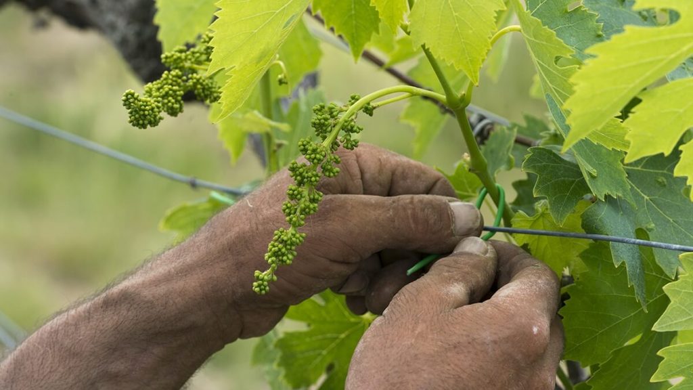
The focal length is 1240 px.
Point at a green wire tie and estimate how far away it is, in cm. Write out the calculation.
Position in the image: (485, 237)
Opposite edges: (407, 275), (504, 197)
Size in pixels = √((504 − 407)² + (275 − 197)²) = 124 px
True size ≈ 6.8 cm
Distance = focal length × true size / size in pixels = 1240 × 6.8 / 124 = 68.0 cm
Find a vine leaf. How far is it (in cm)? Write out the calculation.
Position in the image: (608, 306)
Opposite edges: (575, 359), (644, 249)
Size in pixels = √((644 − 575)² + (359 − 249)²) = 130 px
True size ≈ 6.8 cm
Distance = focal length × true size / size in pixels = 1240 × 6.8 / 130 = 64.9 cm
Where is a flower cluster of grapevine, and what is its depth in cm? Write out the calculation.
Position in the image: (308, 181)
Opposite edges: (258, 294), (351, 95)
Size in pixels = √((351 − 258)² + (294 − 95)²) = 220 px
True size ≈ 10.2 cm
Distance = focal length × true size / size in pixels = 1240 × 10.2 / 220 = 57.5 cm
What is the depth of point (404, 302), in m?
0.607
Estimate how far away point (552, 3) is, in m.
0.624
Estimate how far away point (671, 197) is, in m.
0.636
